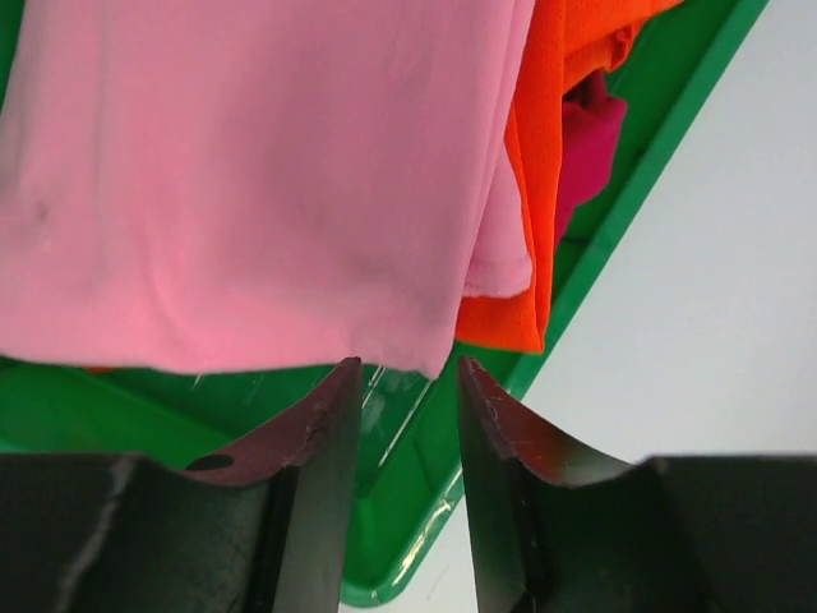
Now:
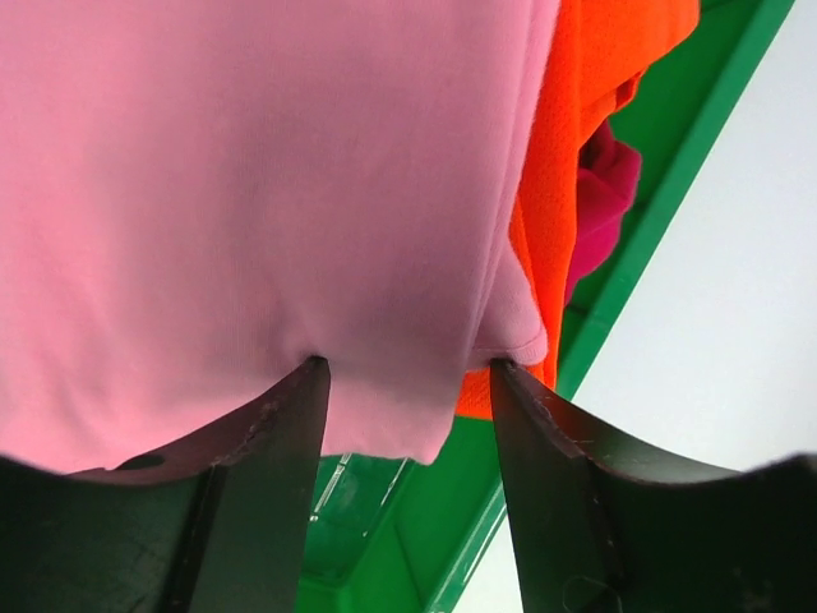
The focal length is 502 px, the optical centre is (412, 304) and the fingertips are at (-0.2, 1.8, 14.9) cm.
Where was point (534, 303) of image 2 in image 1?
[524, 225]
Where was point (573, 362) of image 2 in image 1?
[570, 290]
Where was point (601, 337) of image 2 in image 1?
[598, 267]
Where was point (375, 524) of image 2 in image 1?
[395, 444]
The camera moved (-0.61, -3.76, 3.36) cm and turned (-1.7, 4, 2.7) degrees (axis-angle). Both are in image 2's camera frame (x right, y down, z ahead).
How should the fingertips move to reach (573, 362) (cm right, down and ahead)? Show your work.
Same point in image 1: (570, 290)
Lens distortion: small
With the camera's turn undone = (570, 290) rotated by (1.7, -4, -2.7) degrees = (531, 269)
Shift in y = 269 - 362 = -93 px
Pixels from centre = 269 - 304 = -35 px
Depth = (focal length · move down - pixels from centre · move ahead) / shift = (502 · (-3.76) - (-35) · 3.36) / (-93) = (-1887.52 - (-117.6)) / (-93) = -1769.92 / (-93) = 19.0 cm
Right of the camera = (x - centre x) · depth / focal length = (573 - 412) · 19.0 / 502 = 6.1 cm
Down from the camera = (y - centre y) · depth / focal length = (362 - 304) · 19.0 / 502 = 2.2 cm
From the fingertips = (right, down, depth) - fingertips = (6.1, 2.2, 19.0) - (-0.2, 1.8, 14.9) = (6.3, 0.4, 4.1) cm
Would closing now pinch that exact spot? no
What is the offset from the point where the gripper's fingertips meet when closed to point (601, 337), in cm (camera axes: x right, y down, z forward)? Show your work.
Same point in image 1: (598, 267)
Lens distortion: small
With the camera's turn undone = (598, 267) rotated by (1.7, -4, -2.7) degrees = (557, 245)
Shift in y = 245 - 337 = -92 px
Pixels from centre = 245 - 304 = -59 px
Depth = (focal length · move down - pixels from centre · move ahead) / shift = (502 · (-3.76) - (-59) · 3.36) / (-92) = (-1887.52 - (-198.24)) / (-92) = -1689.28 / (-92) = 18.4 cm
Right of the camera = (x - centre x) · depth / focal length = (601 - 412) · 18.4 / 502 = 6.9 cm
Down from the camera = (y - centre y) · depth / focal length = (337 - 304) · 18.4 / 502 = 1.2 cm
From the fingertips = (right, down, depth) - fingertips = (6.9, 1.2, 18.4) - (-0.2, 1.8, 14.9) = (7.1, -0.6, 3.5) cm
Would closing now pinch that exact spot? no
